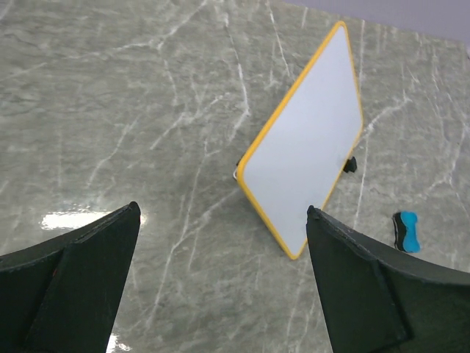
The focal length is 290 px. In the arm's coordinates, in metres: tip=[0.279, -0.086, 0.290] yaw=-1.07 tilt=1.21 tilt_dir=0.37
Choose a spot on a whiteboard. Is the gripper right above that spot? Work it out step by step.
Whiteboard: at (289, 169)
Where the gripper would land: (167, 247)
Error right in the picture ≈ 0.136 m
Error up in the picture ≈ 0.096 m
Picture right, in the arm's axes = (cos(yaw), sin(yaw)) = (cos(-1.07), sin(-1.07)) = (0.480, -0.877)
Picture up, in the arm's axes = (-sin(yaw), cos(yaw)) = (0.877, 0.480)
Move = error right × picture right + error up × picture up = 0.136 × (0.480, -0.877) + 0.096 × (0.877, 0.480) = (0.149, -0.073) m
Target = tip + move = (0.279, -0.086) + (0.149, -0.073) = (0.428, -0.159) m
Distance to move = √(0.149² + (-0.073)²) = 0.166 m
Lined up (within 0.02 m)? 0.166 ≥ 0.02, so no
